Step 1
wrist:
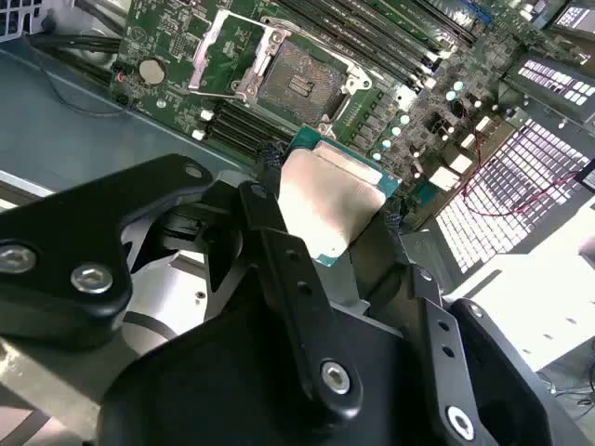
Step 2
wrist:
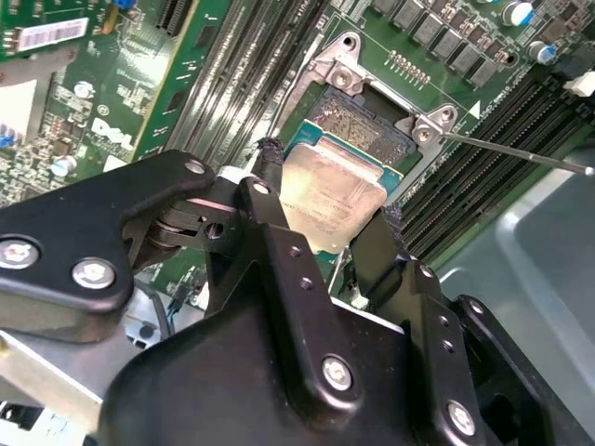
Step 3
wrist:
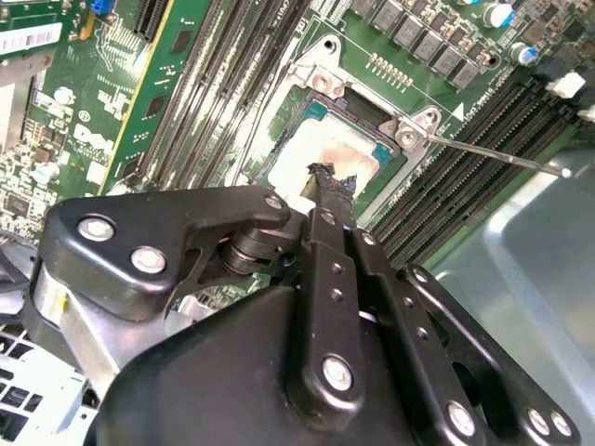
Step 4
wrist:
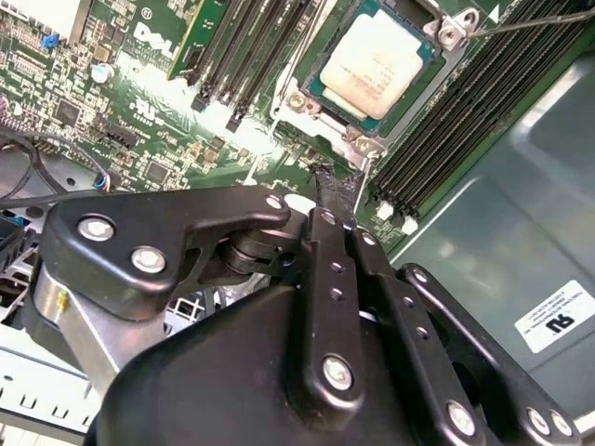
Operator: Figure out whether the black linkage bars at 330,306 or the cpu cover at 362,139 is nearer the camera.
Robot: the black linkage bars
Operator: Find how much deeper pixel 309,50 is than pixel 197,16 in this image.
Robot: 3.4 cm
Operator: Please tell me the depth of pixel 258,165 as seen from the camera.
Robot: 22.9 cm
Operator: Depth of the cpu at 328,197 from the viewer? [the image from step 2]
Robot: 14.5 cm
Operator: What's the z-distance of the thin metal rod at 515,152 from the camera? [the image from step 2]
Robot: 12.8 cm
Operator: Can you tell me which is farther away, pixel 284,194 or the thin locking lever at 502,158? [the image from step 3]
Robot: pixel 284,194
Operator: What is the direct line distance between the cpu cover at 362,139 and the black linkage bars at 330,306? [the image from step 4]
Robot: 15.2 cm
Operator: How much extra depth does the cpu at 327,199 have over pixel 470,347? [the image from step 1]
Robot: 3.9 cm
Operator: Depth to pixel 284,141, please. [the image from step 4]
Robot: 22.0 cm
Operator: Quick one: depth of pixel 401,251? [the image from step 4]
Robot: 25.3 cm
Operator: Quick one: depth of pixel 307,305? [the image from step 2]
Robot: 7.2 cm
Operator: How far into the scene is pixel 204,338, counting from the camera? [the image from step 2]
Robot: 6.3 cm
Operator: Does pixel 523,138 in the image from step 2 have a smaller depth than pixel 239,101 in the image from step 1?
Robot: yes
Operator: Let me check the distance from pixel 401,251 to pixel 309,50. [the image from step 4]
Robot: 14.2 cm
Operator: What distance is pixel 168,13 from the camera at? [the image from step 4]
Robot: 18.5 cm
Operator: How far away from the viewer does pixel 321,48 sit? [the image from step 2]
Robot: 15.6 cm
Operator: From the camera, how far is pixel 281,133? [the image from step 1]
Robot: 33.3 cm
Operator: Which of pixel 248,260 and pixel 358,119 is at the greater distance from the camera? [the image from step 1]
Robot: pixel 358,119
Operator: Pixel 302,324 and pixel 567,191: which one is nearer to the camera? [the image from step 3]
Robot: pixel 302,324
